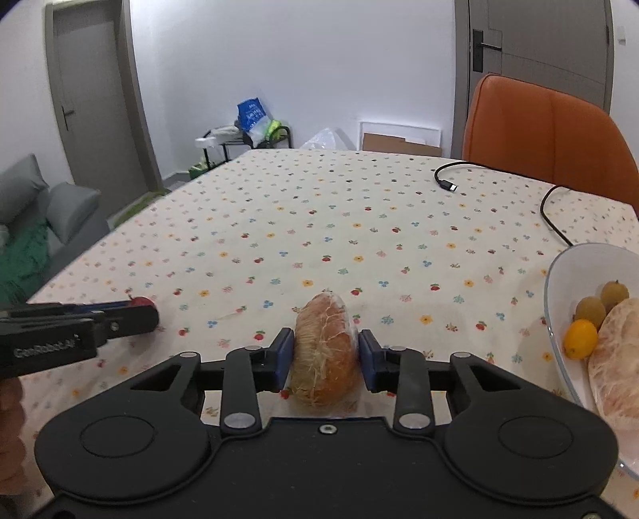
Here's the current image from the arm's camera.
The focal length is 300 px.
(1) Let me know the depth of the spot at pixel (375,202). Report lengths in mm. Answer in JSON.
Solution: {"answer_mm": 312}
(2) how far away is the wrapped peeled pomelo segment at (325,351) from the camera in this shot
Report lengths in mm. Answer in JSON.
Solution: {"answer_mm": 121}
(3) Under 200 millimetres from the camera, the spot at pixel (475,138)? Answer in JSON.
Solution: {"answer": false}
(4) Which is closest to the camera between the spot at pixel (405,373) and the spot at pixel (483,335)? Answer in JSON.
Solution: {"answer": "spot at pixel (405,373)"}
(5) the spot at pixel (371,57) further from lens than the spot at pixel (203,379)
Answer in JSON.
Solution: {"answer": true}
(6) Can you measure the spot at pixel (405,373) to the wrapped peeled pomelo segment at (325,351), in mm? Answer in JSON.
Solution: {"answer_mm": 47}
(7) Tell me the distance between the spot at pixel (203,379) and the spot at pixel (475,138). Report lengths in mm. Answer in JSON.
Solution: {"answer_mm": 499}
